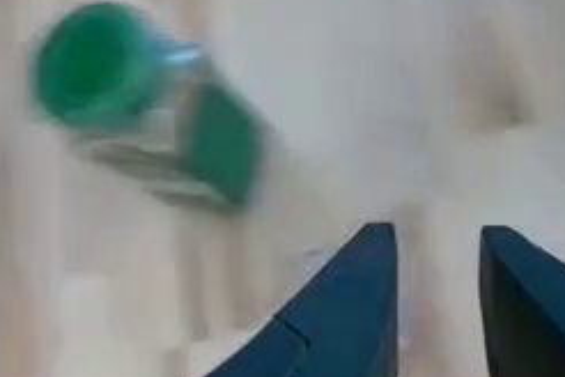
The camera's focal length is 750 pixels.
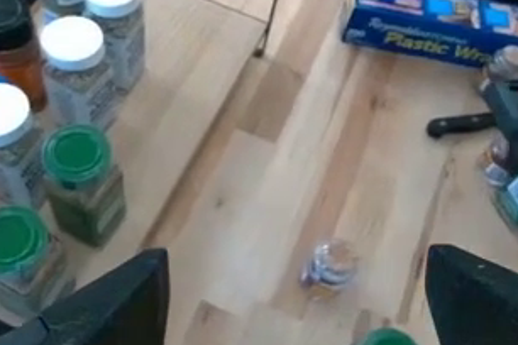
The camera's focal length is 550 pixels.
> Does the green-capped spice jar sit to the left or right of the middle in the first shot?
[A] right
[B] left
[B]
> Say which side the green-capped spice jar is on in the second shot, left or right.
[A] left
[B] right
[A]
